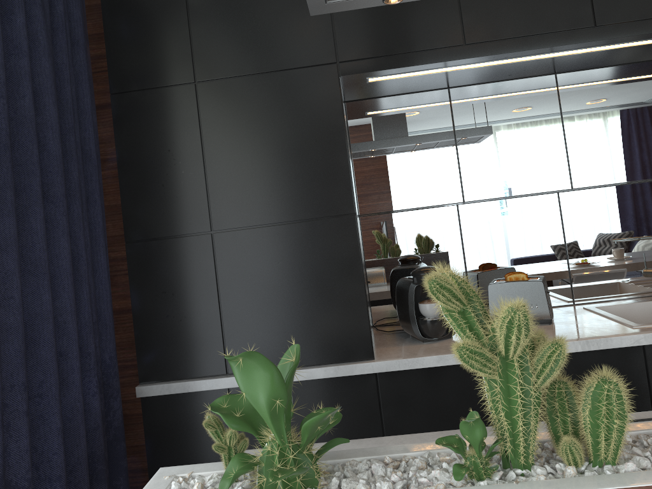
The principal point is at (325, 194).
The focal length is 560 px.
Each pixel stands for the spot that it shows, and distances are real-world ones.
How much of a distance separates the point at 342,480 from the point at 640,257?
2.53 meters

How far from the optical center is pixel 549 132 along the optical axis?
8.57ft

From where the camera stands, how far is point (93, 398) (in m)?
1.91

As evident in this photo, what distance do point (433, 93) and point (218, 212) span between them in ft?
3.84

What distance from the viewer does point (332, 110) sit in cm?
221

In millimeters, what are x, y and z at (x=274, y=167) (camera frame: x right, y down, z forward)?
(-202, -107, 2211)

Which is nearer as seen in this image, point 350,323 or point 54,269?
point 54,269

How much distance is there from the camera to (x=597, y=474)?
669 millimetres

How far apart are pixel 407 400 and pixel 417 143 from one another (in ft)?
3.78

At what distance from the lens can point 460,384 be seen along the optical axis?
6.96 feet

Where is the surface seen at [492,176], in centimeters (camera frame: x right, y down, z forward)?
(78, -8, 262)

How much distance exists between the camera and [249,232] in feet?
7.24

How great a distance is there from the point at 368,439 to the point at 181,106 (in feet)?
4.79

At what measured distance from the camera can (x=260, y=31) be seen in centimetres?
224

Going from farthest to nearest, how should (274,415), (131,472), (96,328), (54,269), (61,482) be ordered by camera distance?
(131,472)
(96,328)
(54,269)
(61,482)
(274,415)

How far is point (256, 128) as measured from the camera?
222cm

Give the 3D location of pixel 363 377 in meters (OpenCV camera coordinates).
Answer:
(0.14, 0.70, 2.15)

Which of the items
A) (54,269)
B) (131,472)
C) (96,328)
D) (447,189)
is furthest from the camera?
(447,189)

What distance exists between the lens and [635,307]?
260 cm

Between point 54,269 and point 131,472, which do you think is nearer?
point 54,269

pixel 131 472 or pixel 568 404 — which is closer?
pixel 568 404

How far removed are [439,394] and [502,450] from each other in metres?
1.50

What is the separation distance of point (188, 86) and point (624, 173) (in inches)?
77.8
